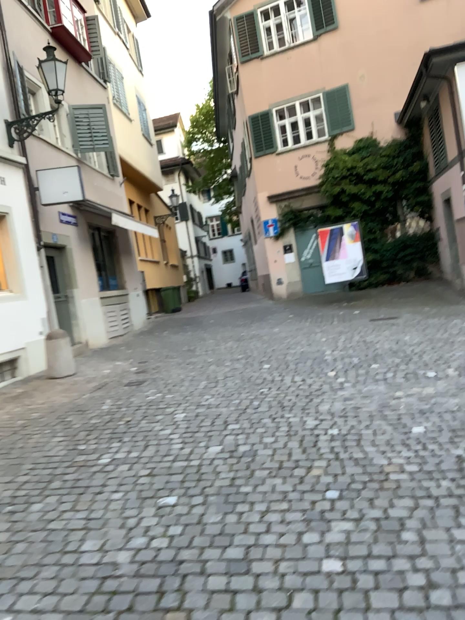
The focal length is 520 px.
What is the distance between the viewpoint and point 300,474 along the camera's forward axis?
123 inches

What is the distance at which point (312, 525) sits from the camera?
254 cm

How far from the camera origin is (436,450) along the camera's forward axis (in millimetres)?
3307

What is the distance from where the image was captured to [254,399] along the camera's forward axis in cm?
479

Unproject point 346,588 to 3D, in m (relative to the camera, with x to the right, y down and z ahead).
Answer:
(0.46, 1.14, 2.06)

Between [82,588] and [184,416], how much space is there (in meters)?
2.29

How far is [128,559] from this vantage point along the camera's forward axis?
7.95ft

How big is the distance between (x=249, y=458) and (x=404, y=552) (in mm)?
1371

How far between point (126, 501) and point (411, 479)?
1648mm

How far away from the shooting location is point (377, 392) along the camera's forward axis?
470 cm

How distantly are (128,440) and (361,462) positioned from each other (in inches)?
71.3

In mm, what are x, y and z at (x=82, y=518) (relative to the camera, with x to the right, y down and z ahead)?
(-826, 1192, 2863)

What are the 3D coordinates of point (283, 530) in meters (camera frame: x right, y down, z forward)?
(0.25, 1.11, 2.52)

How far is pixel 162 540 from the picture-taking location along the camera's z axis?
101 inches

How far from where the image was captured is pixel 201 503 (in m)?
2.89

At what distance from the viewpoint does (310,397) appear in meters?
4.71
